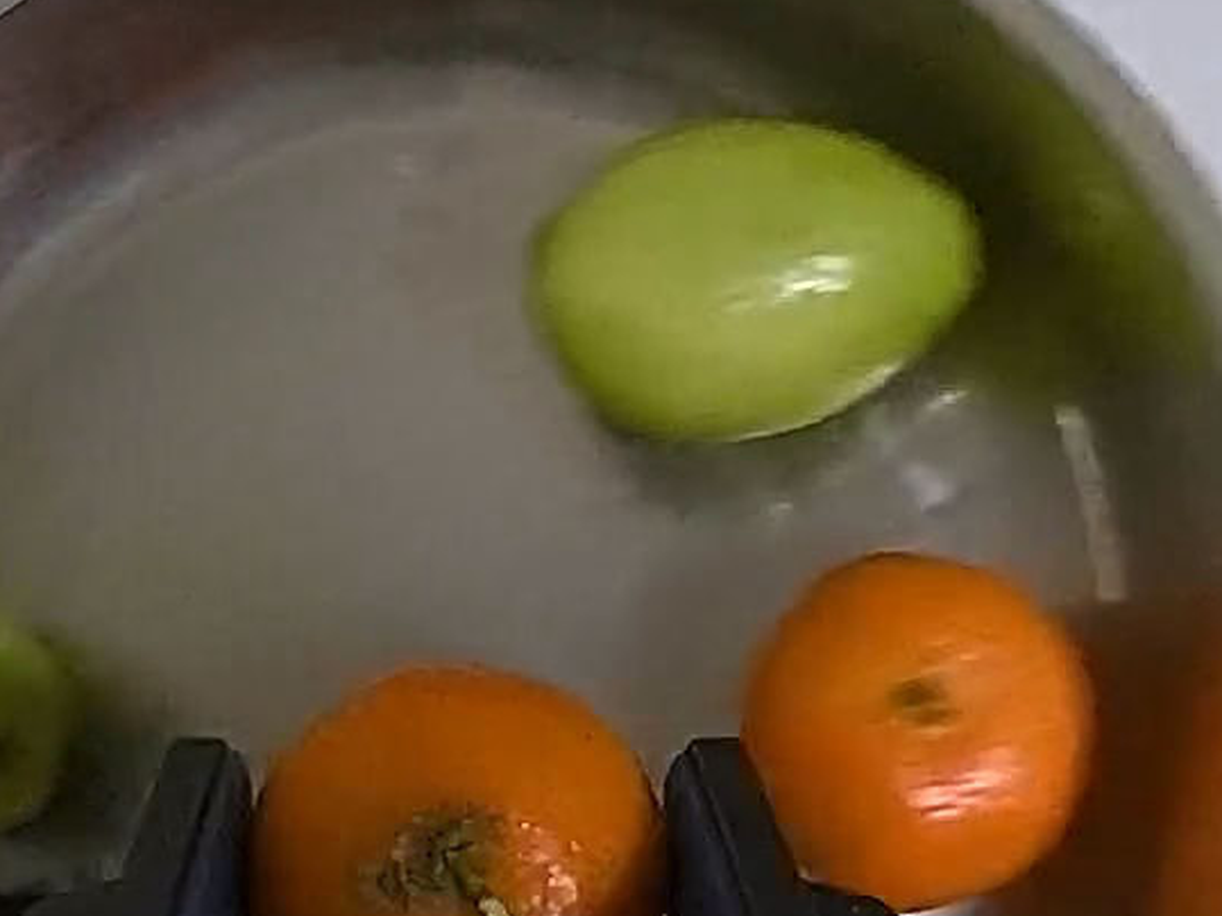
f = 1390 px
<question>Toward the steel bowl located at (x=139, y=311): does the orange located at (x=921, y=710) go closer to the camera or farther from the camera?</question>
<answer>Farther</answer>
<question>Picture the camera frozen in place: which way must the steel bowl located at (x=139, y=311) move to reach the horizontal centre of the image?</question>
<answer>Right</answer>
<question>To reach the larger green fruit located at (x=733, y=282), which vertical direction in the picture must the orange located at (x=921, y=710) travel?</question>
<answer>Up</answer>
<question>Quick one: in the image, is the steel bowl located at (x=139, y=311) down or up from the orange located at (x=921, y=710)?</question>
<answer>Up</answer>
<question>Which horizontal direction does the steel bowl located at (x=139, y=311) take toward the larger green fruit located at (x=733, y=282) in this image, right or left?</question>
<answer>Right</answer>
